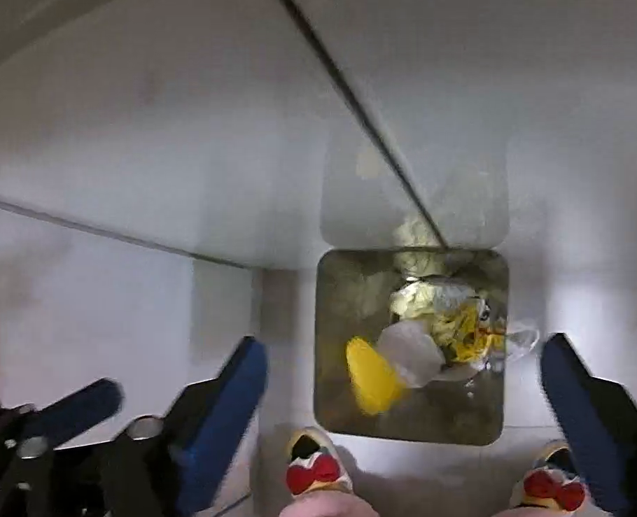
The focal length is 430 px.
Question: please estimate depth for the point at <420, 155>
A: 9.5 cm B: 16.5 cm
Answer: B

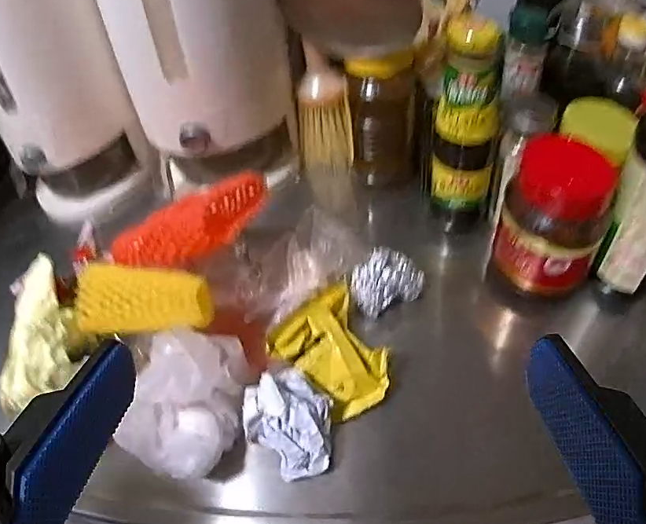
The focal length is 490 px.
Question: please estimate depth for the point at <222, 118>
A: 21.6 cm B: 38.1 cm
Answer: B

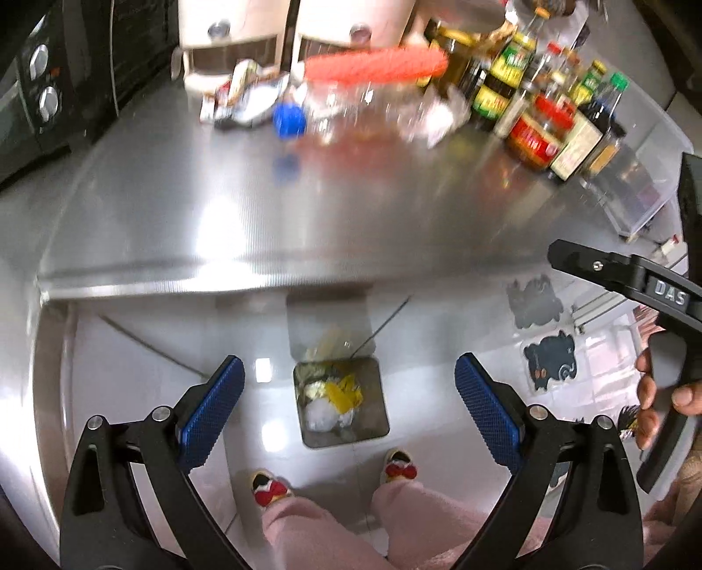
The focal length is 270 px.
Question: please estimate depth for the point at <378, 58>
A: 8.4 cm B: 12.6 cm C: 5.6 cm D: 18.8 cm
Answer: D

